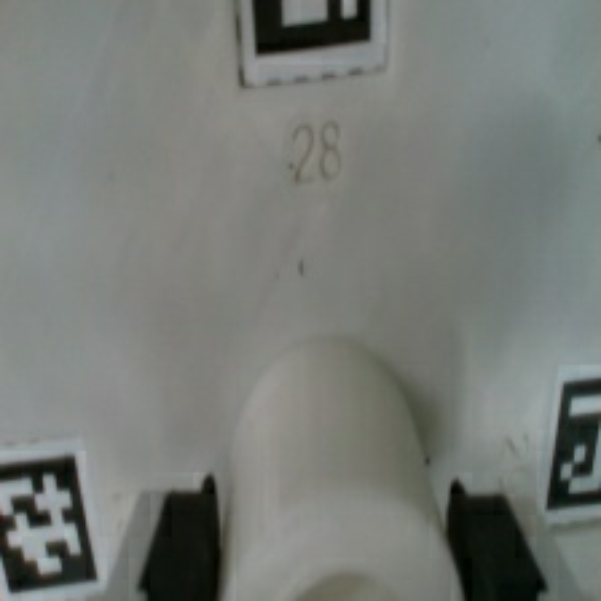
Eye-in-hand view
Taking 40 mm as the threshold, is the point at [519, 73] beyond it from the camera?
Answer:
Yes.
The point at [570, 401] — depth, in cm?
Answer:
9.3 cm.
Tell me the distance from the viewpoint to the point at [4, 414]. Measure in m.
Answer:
0.086 m.
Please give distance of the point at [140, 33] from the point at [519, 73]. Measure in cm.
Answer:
6.6 cm.
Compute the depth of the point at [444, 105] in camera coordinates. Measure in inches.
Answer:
3.0 in.
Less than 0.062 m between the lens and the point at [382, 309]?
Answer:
No.
